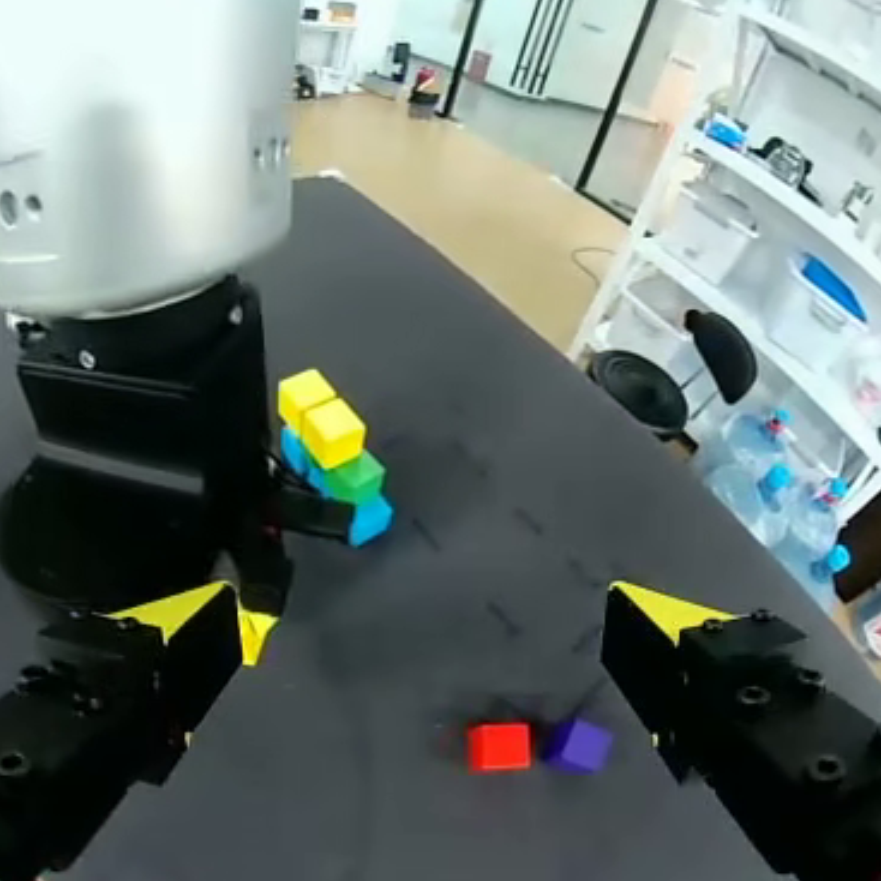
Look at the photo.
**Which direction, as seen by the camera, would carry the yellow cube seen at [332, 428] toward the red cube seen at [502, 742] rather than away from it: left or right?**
right

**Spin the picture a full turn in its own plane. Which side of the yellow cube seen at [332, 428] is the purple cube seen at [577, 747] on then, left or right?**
right

